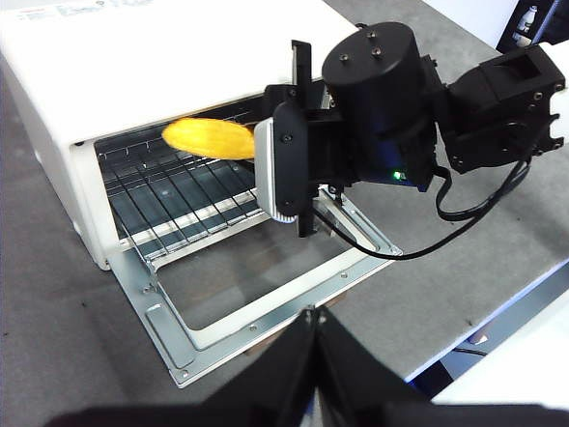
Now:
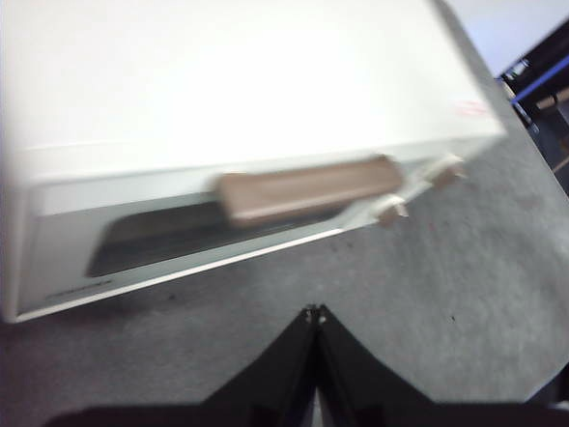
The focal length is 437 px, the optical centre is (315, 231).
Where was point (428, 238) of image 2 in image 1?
hidden
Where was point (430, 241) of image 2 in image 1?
hidden
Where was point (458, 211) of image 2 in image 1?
hidden
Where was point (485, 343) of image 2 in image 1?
[491, 235]
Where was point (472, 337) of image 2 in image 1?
[476, 232]
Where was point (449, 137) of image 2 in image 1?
hidden
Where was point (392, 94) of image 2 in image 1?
[284, 55]
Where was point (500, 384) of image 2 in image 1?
[513, 262]
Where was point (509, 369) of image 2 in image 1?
[521, 250]
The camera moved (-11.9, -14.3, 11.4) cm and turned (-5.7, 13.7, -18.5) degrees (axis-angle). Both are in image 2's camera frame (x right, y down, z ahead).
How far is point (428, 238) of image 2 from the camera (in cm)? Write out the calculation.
Match in image 1: hidden, so can't triangulate
Depth by eye ≈ 58.3 cm
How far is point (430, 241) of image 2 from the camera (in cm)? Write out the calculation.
Match in image 1: hidden, so can't triangulate
Depth by eye ≈ 58.3 cm
